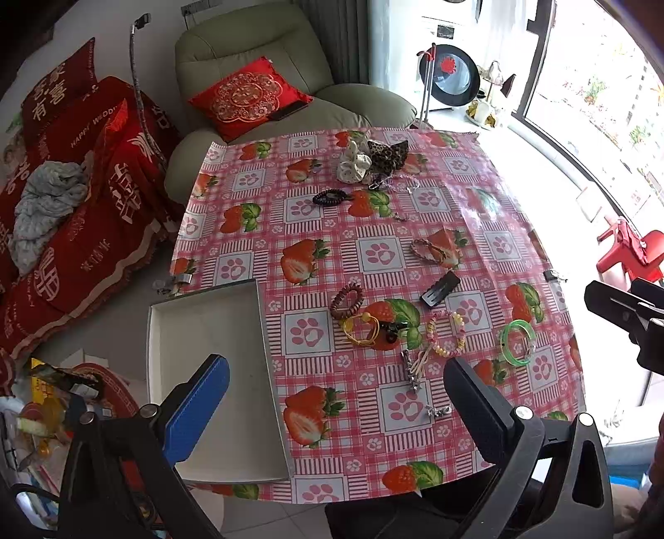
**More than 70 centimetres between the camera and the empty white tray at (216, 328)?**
No

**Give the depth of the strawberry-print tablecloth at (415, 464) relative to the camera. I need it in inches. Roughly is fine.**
I'd say 11 inches.

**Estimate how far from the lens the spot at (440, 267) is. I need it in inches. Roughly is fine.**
The depth is 16 inches.

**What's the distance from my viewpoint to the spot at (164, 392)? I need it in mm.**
About 321 millimetres.

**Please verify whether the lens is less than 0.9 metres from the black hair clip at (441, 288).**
Yes

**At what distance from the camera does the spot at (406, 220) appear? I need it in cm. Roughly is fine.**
Roughly 46 centimetres.

